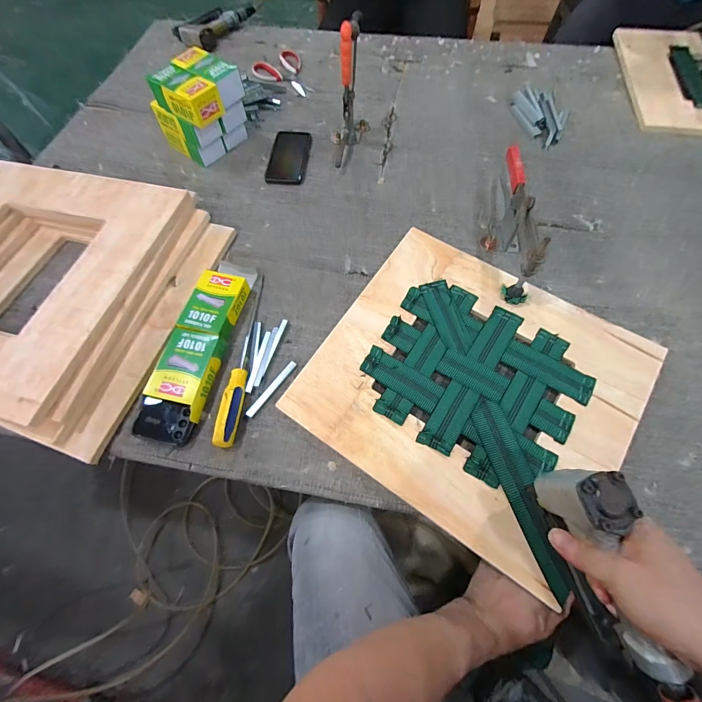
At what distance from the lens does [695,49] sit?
2.843 feet

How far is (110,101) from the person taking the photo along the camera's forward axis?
0.847 meters

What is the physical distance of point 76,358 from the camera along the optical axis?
469 millimetres

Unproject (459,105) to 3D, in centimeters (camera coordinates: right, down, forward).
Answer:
(25.8, -58.6, 81.6)

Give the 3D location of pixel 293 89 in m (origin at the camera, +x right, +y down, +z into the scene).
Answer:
(-0.142, -0.650, 0.851)

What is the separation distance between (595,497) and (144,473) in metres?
1.026

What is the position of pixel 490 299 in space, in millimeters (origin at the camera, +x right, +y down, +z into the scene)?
(226, -84, 557)

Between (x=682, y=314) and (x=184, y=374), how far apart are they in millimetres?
784

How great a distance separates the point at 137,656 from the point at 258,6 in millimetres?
2649

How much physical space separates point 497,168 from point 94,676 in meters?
1.397

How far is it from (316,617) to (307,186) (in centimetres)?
71.8

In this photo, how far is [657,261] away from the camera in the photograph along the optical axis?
59.9cm

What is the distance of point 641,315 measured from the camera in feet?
1.817

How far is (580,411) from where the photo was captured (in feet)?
1.550

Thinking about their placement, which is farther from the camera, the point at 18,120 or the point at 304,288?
the point at 18,120

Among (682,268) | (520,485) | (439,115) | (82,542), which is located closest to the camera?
(520,485)

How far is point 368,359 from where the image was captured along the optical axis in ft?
1.684

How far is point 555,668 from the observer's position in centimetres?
79.3

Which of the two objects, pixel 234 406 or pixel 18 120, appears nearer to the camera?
pixel 234 406

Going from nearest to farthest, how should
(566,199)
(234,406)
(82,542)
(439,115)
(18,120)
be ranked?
(234,406) → (566,199) → (439,115) → (82,542) → (18,120)

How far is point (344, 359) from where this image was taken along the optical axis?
1.703ft

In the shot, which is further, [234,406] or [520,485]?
[234,406]

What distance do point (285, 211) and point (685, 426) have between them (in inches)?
28.87
